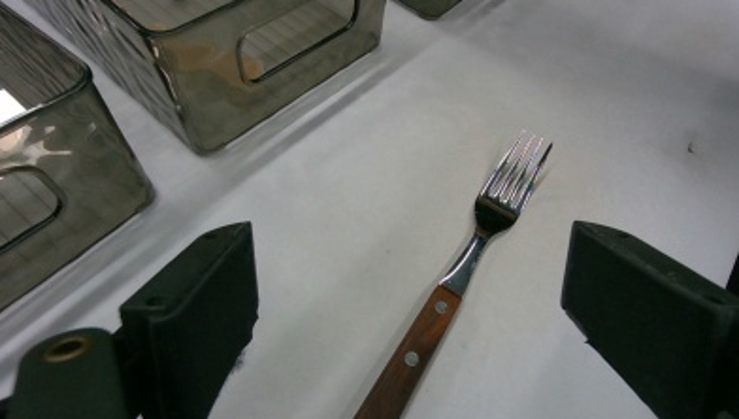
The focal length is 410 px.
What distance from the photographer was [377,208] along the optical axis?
216 mm

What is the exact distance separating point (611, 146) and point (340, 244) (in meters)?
0.185

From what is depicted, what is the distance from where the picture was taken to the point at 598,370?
0.181 meters

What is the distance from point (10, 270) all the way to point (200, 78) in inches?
4.26

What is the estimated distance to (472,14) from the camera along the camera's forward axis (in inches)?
12.45

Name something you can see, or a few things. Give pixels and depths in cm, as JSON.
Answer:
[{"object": "fork", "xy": [470, 263], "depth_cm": 20.1}]

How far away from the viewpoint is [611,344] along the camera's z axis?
83 mm

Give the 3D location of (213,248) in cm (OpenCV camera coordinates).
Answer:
(-3.2, 0.8, 8.5)

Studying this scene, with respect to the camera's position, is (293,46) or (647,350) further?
(293,46)

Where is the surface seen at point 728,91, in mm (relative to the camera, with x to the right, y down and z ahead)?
(265, -87, 295)

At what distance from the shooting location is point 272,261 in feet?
0.640

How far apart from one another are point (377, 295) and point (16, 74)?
0.787ft

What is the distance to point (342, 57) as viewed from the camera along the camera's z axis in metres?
0.257

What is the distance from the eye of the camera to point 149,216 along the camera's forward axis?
0.202 meters

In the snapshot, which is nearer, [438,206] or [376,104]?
[438,206]

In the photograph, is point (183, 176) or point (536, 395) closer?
point (536, 395)

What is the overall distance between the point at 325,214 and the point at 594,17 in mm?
286

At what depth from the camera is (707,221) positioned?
23.1cm
